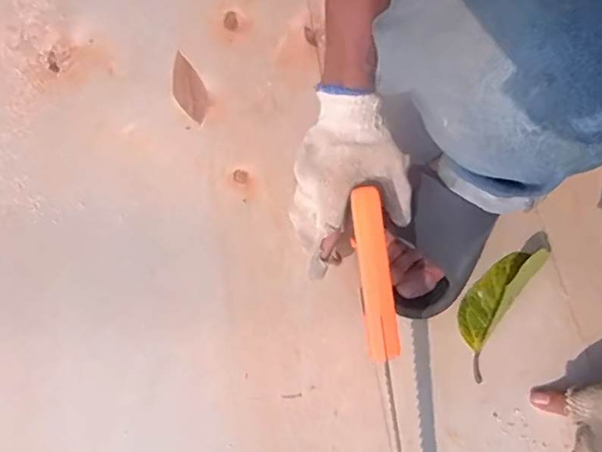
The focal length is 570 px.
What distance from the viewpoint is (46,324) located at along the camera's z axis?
584mm

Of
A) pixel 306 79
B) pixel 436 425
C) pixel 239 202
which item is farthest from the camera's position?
pixel 306 79

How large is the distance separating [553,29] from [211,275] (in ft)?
1.507

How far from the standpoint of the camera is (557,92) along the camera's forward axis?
21.8 cm

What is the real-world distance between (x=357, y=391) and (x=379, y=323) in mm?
110

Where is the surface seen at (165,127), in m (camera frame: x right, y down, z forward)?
(-0.161, -0.118, 0.682)

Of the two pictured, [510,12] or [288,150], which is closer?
[510,12]

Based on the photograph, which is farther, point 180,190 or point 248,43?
point 248,43

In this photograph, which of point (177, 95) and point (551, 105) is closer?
point (551, 105)

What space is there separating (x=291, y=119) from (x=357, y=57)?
0.195 metres

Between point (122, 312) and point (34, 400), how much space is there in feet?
0.377

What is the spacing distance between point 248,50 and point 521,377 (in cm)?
49.8

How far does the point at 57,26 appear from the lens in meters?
0.753

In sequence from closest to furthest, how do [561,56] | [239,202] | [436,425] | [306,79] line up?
[561,56] < [436,425] < [239,202] < [306,79]

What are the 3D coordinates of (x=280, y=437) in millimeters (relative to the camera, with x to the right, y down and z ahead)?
(-19, 195, 529)

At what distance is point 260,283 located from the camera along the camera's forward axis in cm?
60.0

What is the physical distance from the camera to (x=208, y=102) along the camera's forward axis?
697 millimetres

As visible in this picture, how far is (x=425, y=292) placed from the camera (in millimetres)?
569

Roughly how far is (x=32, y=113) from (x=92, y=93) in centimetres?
7.3

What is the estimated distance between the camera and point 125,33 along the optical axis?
0.746m

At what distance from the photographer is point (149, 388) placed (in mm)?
555

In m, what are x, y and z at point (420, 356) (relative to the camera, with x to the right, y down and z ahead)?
(0.117, 0.127, 0.563)

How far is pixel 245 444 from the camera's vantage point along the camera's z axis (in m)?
0.527
